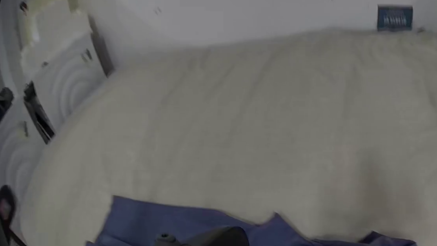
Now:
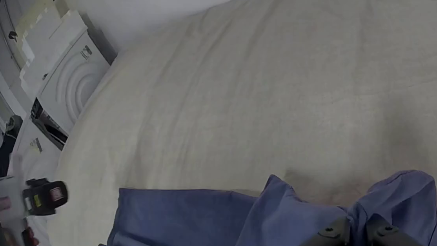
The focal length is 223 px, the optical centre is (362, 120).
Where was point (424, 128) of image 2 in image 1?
[390, 174]
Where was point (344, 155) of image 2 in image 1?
[325, 190]
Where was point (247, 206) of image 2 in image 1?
[242, 223]
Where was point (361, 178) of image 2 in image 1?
[338, 209]
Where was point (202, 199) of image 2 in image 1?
[200, 214]
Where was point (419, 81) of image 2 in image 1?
[389, 137]
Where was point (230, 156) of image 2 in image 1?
[228, 182]
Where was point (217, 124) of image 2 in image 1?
[218, 154]
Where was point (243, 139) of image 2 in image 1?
[241, 170]
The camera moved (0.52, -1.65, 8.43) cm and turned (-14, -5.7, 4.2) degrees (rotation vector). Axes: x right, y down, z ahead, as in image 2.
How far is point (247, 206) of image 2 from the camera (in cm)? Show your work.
Same point in image 1: (242, 223)
Lens distortion: too large to triangulate
Estimated depth ≈ 24.7 cm
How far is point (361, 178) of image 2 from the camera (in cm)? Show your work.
Same point in image 1: (338, 209)
Lens distortion: too large to triangulate
Estimated depth ≈ 27.0 cm
